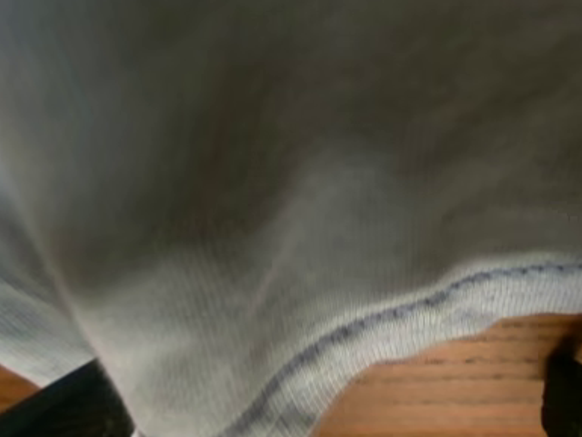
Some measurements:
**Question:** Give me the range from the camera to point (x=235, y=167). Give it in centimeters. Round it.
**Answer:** 7 centimeters

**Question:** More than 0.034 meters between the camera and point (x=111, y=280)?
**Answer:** yes

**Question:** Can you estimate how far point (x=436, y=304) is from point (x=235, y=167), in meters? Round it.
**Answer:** 0.04 meters

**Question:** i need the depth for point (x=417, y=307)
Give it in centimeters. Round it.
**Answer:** 8 centimeters

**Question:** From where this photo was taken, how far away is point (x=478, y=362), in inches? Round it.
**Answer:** 4 inches

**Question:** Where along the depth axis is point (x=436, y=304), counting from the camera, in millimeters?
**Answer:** 78 millimeters

